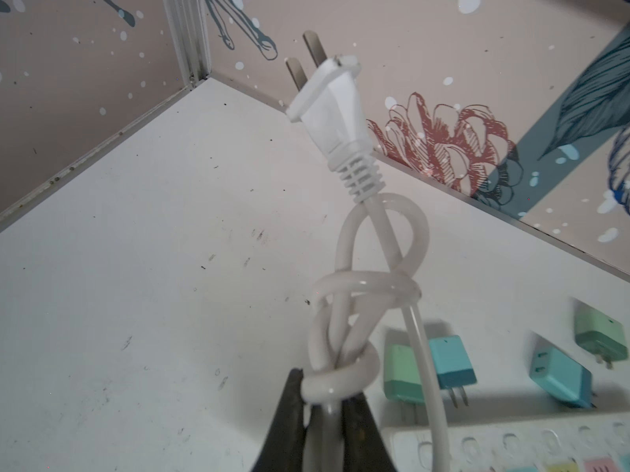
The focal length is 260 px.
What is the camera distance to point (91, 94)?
380 millimetres

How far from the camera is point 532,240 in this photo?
40.5cm

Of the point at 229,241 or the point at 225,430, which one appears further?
the point at 229,241

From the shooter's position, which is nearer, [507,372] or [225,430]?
[225,430]

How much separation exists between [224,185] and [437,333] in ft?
1.05

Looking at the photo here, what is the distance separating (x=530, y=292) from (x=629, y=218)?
19.4 cm

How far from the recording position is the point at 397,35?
13.68 inches

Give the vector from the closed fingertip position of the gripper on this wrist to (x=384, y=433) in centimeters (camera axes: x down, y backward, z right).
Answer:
(11.7, -14.5, 6.2)

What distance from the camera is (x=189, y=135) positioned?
39.7 cm

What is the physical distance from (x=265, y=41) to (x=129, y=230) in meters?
0.34

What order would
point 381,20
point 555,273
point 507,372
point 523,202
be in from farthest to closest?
point 523,202 → point 555,273 → point 381,20 → point 507,372

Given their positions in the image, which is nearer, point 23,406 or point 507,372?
point 23,406

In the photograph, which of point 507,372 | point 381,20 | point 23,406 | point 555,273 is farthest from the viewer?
point 555,273

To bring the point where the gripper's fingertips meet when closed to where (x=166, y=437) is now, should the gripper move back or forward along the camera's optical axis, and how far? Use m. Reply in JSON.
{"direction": "forward", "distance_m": 0.135}

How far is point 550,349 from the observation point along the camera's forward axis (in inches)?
11.66

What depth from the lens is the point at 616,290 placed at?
38.4 cm

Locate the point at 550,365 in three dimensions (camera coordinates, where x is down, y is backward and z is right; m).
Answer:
(0.131, -0.285, 0.255)

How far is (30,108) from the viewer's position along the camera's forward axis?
327 mm

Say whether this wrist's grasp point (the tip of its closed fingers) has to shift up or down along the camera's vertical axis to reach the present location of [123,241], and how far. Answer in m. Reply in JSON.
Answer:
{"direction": "up", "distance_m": 0.043}

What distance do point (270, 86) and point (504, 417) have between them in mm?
555

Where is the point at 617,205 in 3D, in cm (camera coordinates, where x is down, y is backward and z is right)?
(-4.1, -37.4, 43.8)

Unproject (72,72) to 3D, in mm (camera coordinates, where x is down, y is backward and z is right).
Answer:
(-200, -348, -317)

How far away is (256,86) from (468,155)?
0.39 m

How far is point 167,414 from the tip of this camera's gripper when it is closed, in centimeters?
21.5

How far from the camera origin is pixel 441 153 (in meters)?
0.43

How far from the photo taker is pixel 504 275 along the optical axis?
1.197ft

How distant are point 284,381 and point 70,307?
0.720 feet
